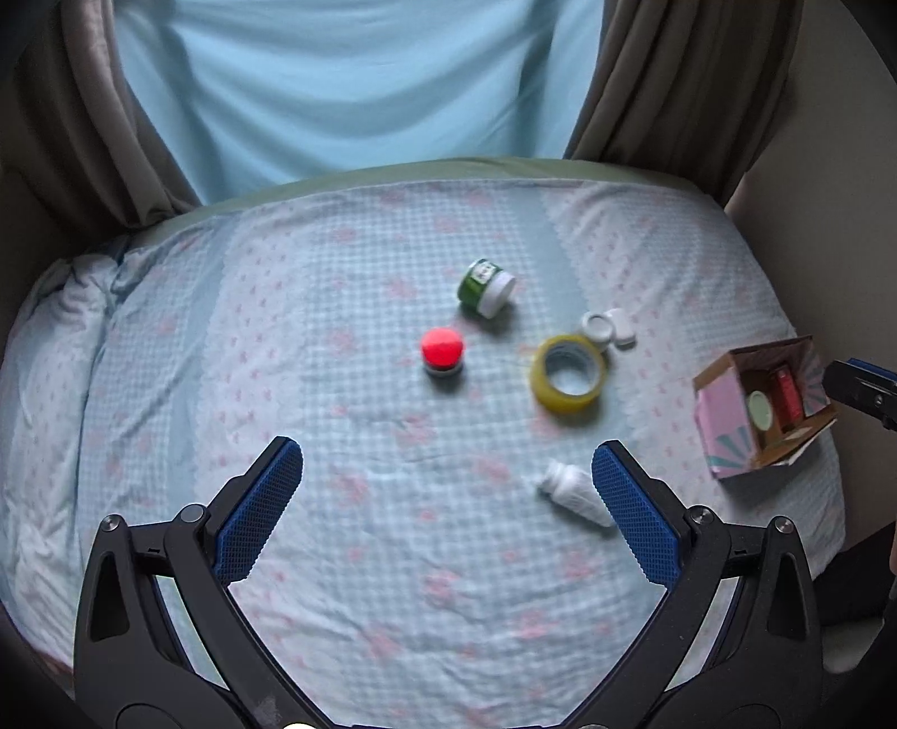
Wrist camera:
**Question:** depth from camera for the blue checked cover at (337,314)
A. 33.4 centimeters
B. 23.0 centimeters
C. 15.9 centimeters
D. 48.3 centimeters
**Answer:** D

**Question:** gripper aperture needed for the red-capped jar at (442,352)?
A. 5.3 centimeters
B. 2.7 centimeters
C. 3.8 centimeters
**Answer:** A

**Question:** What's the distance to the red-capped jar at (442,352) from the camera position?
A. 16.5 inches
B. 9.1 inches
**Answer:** A

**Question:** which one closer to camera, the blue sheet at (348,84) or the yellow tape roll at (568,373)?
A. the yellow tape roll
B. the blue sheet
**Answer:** A

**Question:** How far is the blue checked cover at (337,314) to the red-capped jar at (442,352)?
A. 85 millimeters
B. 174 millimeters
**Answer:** B

